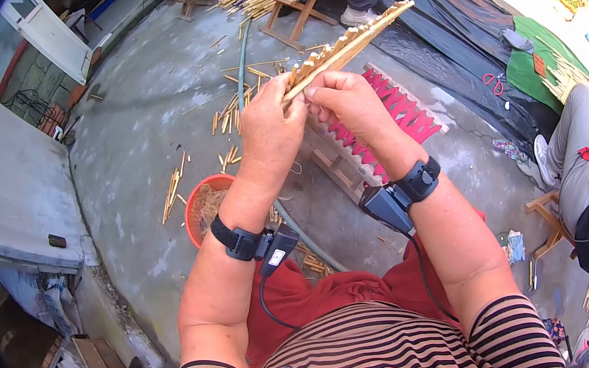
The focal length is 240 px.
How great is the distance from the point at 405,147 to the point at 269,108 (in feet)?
0.488

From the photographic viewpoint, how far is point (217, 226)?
10.17 inches

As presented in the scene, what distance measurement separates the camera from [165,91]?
1109 millimetres

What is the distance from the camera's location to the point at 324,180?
2.620 feet

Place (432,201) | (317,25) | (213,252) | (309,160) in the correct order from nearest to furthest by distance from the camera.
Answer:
1. (432,201)
2. (213,252)
3. (309,160)
4. (317,25)

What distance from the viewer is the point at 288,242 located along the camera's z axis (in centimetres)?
28.1

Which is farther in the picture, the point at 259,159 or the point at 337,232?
the point at 337,232

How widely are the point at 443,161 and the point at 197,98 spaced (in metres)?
1.117

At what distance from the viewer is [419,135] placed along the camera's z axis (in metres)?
0.510

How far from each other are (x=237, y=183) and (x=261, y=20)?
125.6 cm

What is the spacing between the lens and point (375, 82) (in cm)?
55.2

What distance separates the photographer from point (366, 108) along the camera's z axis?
9.13 inches

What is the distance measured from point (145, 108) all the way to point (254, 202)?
1273 millimetres

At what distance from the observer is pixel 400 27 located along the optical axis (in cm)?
93.7

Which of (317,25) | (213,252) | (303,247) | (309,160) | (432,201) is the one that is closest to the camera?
(432,201)

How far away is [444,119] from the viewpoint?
78.5 cm

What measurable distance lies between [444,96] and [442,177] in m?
0.841

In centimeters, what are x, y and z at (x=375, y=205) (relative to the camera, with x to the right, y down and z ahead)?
(8.8, 2.4, 24.8)

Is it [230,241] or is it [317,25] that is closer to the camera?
[230,241]

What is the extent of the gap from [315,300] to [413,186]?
1.028 ft

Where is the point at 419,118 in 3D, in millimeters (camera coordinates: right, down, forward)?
(306, -163, 510)

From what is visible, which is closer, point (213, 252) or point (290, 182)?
point (213, 252)

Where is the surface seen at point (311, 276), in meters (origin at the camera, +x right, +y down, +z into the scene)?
(0.051, 0.309, 0.743)
